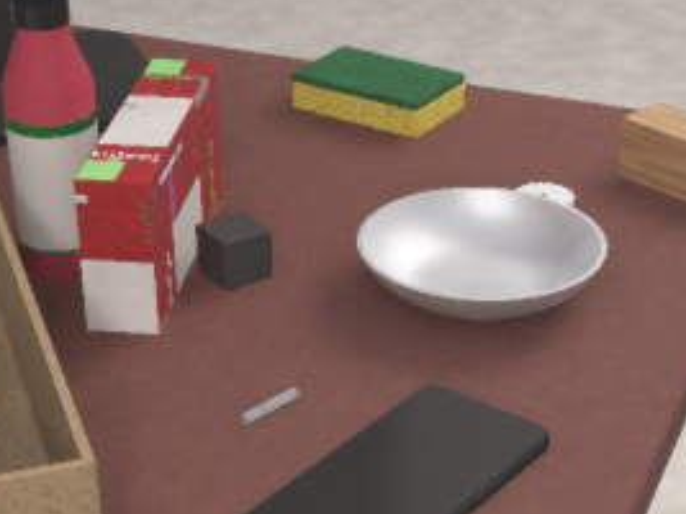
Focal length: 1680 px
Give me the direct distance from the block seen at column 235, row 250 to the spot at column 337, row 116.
0.243 metres
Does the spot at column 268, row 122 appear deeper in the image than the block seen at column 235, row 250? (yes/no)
Yes
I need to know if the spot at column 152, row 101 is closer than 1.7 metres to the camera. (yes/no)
Yes
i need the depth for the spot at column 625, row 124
1.039 metres
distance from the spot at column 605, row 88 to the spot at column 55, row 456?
2.302 metres
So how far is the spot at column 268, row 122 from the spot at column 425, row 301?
0.305 metres
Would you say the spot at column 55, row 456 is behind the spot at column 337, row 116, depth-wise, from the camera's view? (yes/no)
No
